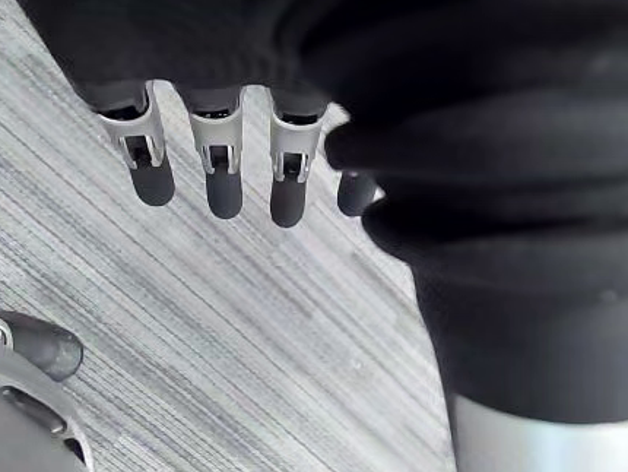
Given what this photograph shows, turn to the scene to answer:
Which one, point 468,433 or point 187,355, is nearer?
point 468,433

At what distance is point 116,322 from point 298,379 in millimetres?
280

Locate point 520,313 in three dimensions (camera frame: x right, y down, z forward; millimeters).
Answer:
(30, 12, 68)

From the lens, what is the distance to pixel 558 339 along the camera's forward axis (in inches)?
2.61

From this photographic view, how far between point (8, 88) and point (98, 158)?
13.1cm

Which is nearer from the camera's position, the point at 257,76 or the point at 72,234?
the point at 257,76

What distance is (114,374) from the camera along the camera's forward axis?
537mm

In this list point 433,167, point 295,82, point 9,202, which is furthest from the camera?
point 9,202

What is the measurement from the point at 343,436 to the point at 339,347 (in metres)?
0.14

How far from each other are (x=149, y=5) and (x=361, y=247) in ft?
2.26

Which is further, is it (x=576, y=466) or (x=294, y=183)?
(x=294, y=183)

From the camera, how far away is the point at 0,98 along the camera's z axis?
0.52 metres

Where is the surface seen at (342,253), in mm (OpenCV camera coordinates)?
(46, 31, 735)

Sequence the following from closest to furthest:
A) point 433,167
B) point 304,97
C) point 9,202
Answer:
1. point 433,167
2. point 304,97
3. point 9,202

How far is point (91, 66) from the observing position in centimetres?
9.3

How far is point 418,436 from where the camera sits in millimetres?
759

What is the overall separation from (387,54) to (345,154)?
1.9cm

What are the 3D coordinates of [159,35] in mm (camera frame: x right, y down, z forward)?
(-30, -39, 86)

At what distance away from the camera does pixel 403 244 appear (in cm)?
7.6

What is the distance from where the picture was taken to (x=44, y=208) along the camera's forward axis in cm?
52.7

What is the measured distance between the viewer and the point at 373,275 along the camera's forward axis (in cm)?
76.1

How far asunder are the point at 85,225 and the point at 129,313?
0.415 ft

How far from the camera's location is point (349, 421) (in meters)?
0.70
